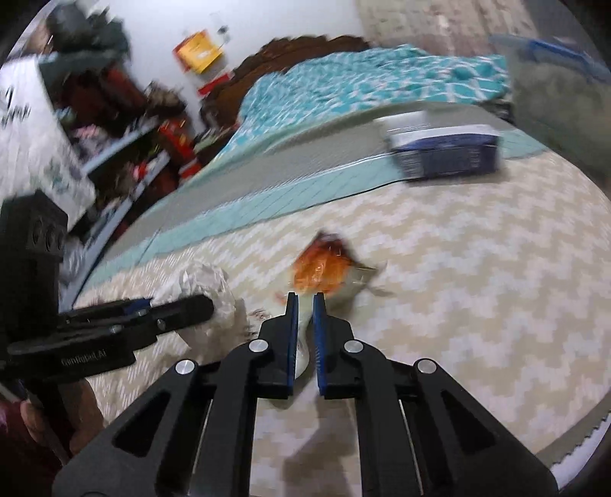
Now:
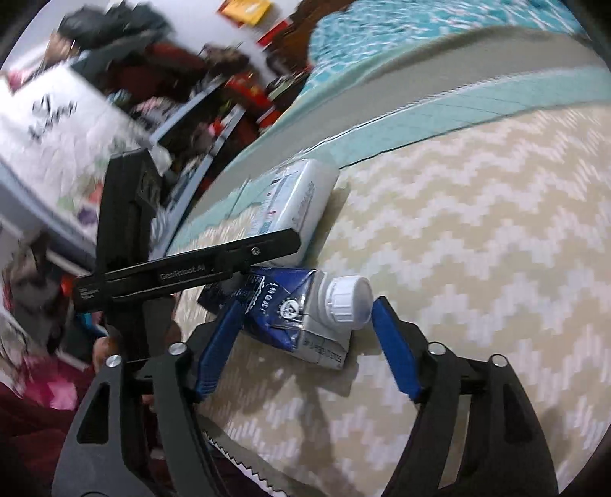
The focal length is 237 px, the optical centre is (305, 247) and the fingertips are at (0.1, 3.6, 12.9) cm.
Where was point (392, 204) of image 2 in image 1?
[254, 263]
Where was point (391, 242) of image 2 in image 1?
[248, 290]
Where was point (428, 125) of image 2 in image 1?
[300, 200]
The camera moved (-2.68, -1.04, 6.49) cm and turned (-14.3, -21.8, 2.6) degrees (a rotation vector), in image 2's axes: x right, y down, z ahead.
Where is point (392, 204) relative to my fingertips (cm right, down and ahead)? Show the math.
In image 1: (254, 263)
Lens distortion: too large to triangulate
Estimated depth ≈ 16.7 cm
Right of the camera ≈ 6.5 cm
Down from the camera ≈ -3.2 cm
From the fingertips = (right, down, depth) - fingertips = (6.5, -3.2, 16.7) - (0.1, 3.6, 12.9) = (6.4, -6.8, 3.8) cm
Between the fingers? no
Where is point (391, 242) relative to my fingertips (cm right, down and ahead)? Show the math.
In image 1: (248, 290)
Lens distortion: too large to triangulate
Estimated depth ≈ 15.1 cm
Right of the camera ≈ 5.8 cm
Down from the camera ≈ -0.3 cm
From the fingertips = (right, down, depth) - fingertips = (5.8, -0.3, 15.1) - (0.1, 3.6, 12.9) = (5.7, -3.9, 2.2) cm
Between the fingers? no
